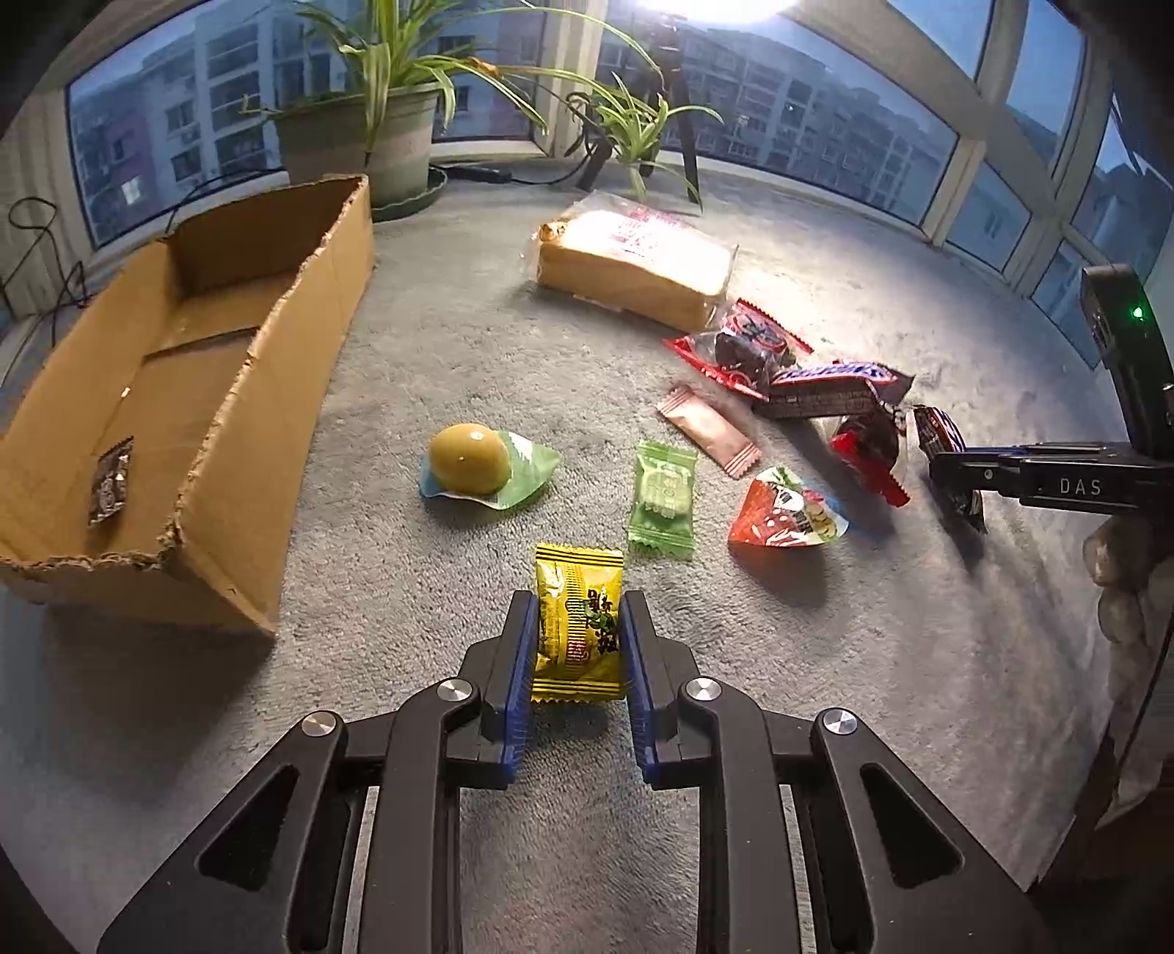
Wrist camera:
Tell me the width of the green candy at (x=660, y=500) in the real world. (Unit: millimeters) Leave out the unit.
23
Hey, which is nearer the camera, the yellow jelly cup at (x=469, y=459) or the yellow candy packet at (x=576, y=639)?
yellow candy packet
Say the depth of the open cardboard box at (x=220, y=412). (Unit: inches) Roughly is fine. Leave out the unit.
3
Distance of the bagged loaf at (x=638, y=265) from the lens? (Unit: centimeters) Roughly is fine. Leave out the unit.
23
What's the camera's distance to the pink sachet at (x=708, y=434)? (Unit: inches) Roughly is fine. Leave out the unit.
8
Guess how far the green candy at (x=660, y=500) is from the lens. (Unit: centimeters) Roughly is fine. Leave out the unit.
17
